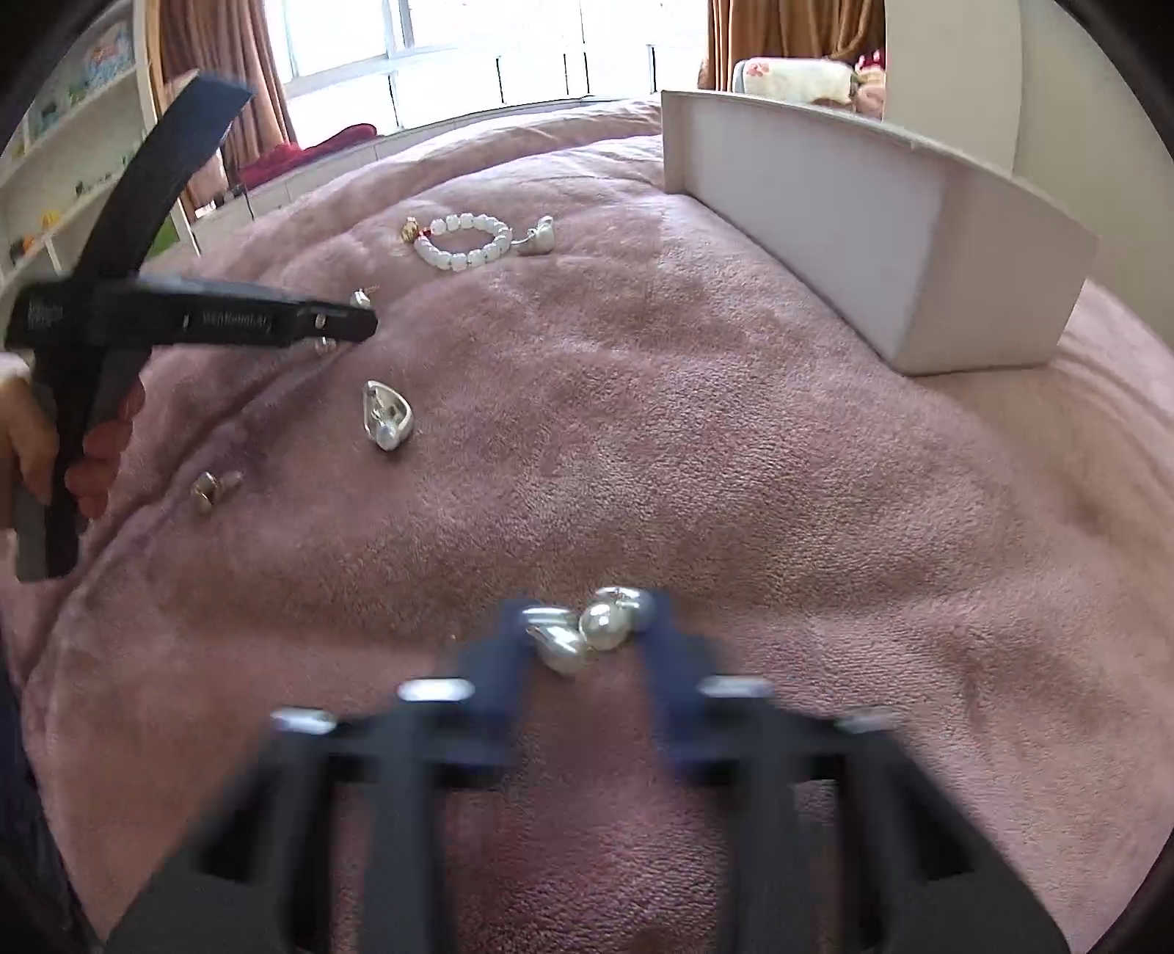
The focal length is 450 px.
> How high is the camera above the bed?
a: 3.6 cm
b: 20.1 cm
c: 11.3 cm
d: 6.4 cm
c
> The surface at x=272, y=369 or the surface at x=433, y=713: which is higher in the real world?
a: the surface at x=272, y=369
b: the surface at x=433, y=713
b
